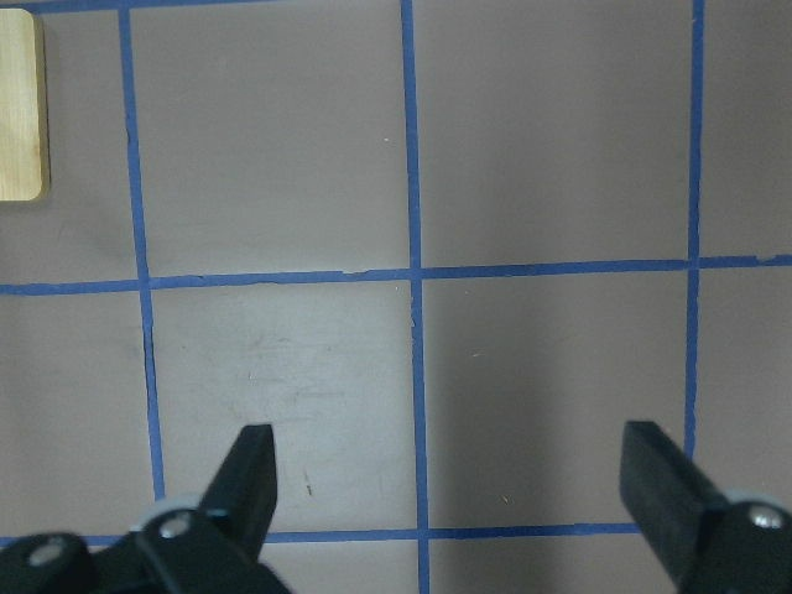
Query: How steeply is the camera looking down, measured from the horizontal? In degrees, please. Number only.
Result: 84
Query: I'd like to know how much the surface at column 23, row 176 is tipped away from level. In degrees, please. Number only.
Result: 1
